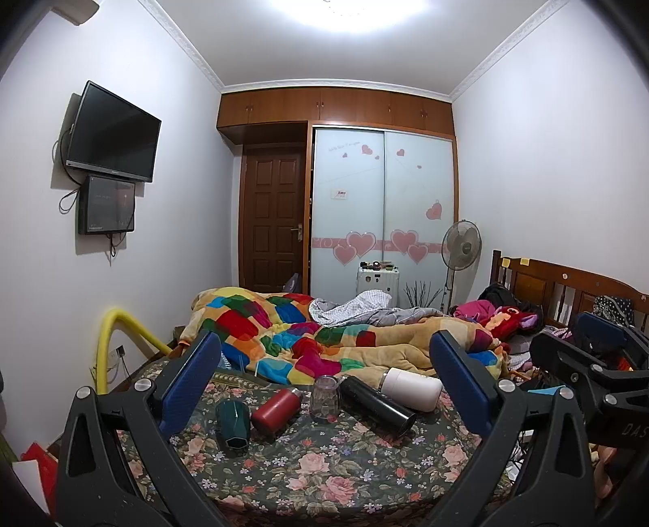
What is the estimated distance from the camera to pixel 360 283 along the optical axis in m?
2.104

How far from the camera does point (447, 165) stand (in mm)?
2252

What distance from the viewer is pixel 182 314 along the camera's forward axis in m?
1.840

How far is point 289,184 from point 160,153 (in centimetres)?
171.8

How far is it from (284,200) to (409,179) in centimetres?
149.3

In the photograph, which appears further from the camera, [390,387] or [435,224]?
[435,224]

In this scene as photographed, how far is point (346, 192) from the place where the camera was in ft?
7.680

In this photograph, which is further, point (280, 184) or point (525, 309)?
point (280, 184)

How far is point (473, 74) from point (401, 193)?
147.1 cm

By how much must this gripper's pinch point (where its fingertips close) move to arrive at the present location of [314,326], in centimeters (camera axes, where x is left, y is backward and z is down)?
(4.6, -97.0, 25.8)

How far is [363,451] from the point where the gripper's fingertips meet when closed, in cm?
41.5

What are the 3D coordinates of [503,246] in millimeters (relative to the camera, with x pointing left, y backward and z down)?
(-1344, -1524, -113)

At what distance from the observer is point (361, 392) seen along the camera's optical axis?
487 mm

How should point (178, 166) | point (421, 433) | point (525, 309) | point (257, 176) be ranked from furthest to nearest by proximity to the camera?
point (257, 176), point (178, 166), point (525, 309), point (421, 433)

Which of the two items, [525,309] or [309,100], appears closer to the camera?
[525,309]

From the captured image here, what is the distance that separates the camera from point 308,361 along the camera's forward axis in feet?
2.668

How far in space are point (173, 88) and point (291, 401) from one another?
214.0cm

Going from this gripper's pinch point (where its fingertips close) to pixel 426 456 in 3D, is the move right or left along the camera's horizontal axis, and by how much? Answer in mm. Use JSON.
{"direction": "right", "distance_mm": 195}

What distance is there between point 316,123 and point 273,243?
1.512 metres

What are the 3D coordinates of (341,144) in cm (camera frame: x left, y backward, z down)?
(-16.3, -227.7, -115.6)

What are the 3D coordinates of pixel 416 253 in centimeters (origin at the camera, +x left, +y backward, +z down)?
(-90.6, -237.0, -7.7)

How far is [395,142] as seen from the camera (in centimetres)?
224.2

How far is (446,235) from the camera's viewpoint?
183.4cm

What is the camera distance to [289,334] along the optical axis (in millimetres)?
1064

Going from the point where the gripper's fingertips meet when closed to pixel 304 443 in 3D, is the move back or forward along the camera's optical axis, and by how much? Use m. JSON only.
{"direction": "forward", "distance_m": 0.262}

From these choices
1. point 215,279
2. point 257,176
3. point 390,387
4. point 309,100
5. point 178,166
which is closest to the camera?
point 390,387

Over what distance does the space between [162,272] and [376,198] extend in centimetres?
199.6
